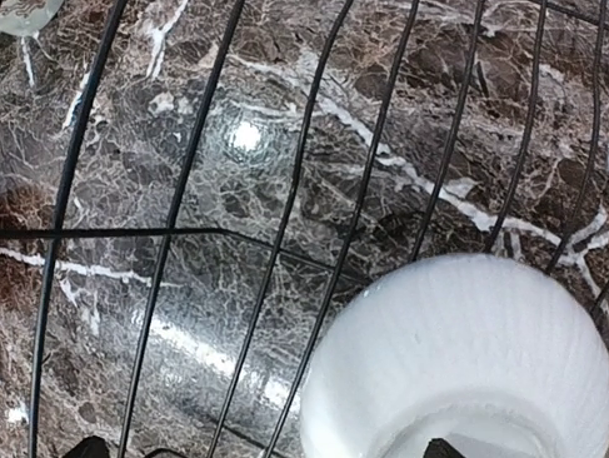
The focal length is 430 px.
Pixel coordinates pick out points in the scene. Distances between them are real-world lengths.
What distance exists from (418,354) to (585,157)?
12.4cm

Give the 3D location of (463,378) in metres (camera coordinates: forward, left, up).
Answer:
(0.098, -0.040, -0.037)

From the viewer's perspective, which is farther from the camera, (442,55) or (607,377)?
(442,55)

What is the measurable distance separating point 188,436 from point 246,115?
175 millimetres

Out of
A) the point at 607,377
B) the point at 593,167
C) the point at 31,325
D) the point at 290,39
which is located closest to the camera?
the point at 607,377

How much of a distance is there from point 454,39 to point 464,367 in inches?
5.61

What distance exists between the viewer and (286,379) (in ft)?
0.65

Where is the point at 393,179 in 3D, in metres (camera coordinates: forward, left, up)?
(0.183, -0.039, 0.021)

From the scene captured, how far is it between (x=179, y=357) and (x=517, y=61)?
8.68 inches

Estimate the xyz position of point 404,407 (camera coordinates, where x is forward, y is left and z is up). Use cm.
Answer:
(10.0, -2.6, -4.4)

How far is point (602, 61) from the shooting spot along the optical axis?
0.15 meters

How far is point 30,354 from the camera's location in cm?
25.2

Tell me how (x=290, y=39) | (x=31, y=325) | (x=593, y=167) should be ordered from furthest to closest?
(x=31, y=325)
(x=290, y=39)
(x=593, y=167)

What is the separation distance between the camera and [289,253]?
19.6cm

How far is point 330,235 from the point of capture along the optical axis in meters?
0.19

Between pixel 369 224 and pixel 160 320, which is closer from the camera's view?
pixel 369 224

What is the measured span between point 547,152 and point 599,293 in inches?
2.57

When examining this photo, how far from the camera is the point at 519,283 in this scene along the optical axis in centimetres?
11.3

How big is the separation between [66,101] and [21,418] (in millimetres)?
241

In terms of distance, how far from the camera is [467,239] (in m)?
0.17

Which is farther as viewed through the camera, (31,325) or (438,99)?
(31,325)

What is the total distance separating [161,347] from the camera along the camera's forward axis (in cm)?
21.7

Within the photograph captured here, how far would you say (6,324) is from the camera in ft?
0.85
